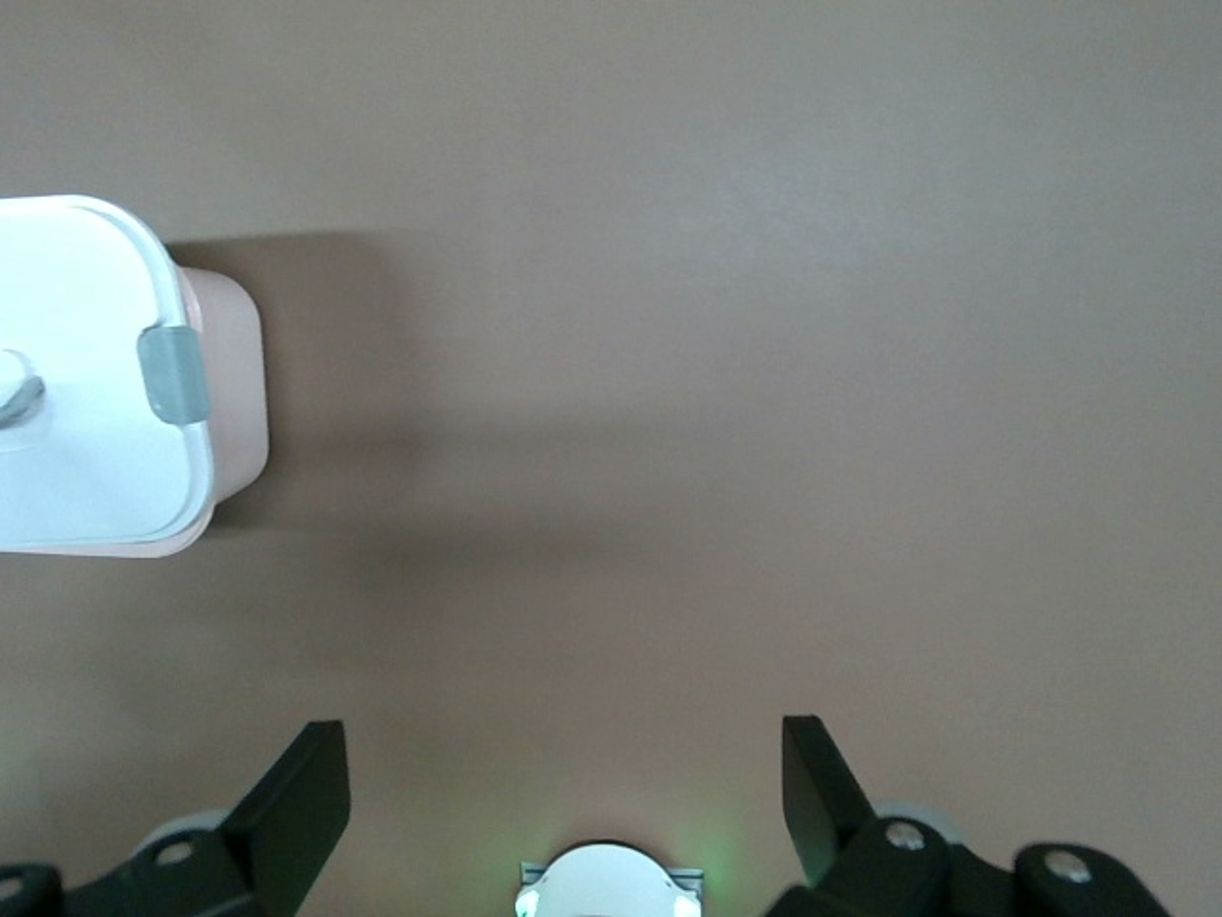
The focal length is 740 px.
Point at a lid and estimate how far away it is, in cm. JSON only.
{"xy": [77, 381], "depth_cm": 50.8}
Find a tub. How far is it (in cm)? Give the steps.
Position in the image: (235, 392)
Endpoints: (134, 216), (134, 556)
Size in the image = 556 - 216 = 340 px
Actual size ≈ 25.0 cm
Distance from the camera = focal length × actual size / size in the image = 740 × 25.0 / 340 = 54.4 cm
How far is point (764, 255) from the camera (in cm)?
61.3
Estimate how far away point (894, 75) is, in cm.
57.7
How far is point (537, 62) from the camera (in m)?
0.594
